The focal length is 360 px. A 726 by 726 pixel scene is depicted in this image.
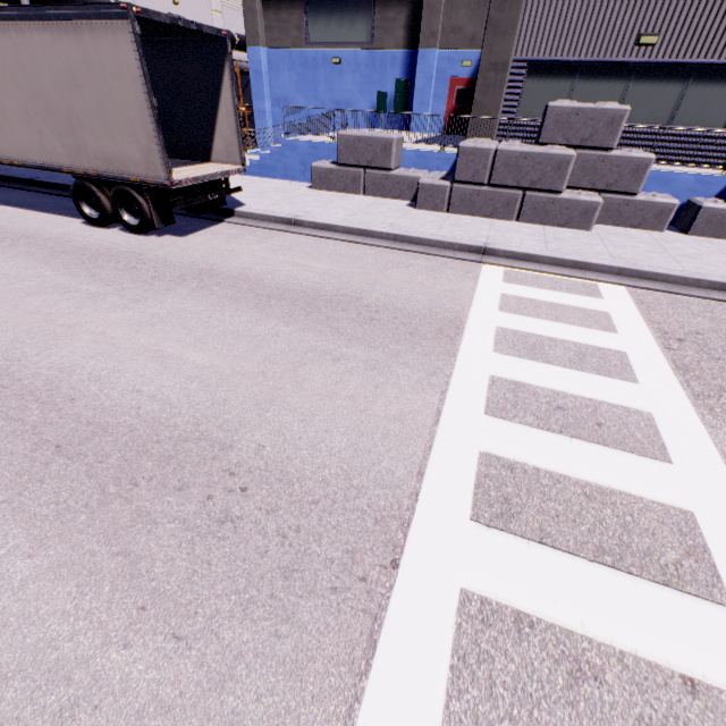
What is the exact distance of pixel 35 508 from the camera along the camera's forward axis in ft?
9.86

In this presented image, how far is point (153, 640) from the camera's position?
2.32 meters

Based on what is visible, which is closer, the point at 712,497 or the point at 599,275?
the point at 712,497

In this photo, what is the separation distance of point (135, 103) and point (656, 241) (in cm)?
1243

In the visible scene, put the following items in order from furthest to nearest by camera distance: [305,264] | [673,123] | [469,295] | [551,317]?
[673,123], [305,264], [469,295], [551,317]

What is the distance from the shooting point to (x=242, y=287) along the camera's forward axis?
6.68 metres

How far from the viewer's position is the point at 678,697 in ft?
7.23

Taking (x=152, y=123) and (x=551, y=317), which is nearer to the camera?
(x=551, y=317)

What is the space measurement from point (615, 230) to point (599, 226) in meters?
0.48

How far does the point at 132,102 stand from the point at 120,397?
6.40 metres

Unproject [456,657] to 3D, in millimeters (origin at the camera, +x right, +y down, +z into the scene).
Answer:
(597, 1877, 2314)

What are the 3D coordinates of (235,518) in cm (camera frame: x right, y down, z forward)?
(-106, 129, 301)

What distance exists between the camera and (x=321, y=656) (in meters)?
2.29

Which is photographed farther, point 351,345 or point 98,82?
point 98,82

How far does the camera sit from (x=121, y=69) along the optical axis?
266 inches

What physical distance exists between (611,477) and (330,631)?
2943 mm

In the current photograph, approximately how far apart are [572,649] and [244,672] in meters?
2.10

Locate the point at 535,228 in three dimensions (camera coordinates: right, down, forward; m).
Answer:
(4.75, -3.69, 9.96)

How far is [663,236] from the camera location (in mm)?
9859

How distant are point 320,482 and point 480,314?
13.8ft

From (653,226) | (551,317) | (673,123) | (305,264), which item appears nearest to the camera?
(551,317)

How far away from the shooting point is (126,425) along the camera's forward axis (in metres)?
3.79

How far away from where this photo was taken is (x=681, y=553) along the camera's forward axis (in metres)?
2.94
